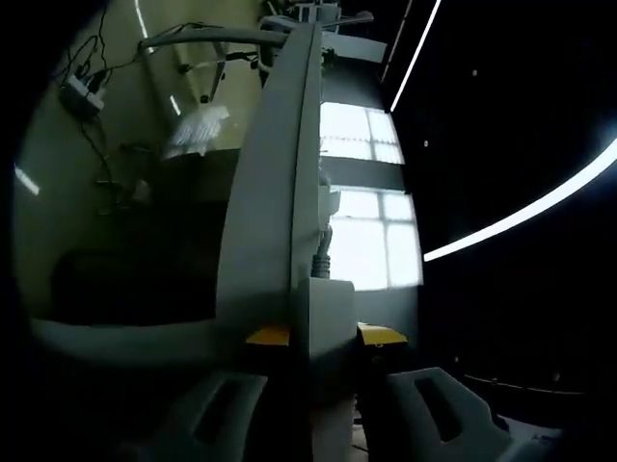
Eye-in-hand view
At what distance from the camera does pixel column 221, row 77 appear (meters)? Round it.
0.14 m.
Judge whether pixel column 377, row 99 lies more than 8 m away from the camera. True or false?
False.
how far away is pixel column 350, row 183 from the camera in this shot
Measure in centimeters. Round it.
314 cm.
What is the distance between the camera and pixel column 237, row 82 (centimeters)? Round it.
18 cm.
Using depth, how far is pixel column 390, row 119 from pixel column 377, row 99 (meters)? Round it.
0.82 m.
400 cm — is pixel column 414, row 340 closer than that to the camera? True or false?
True.
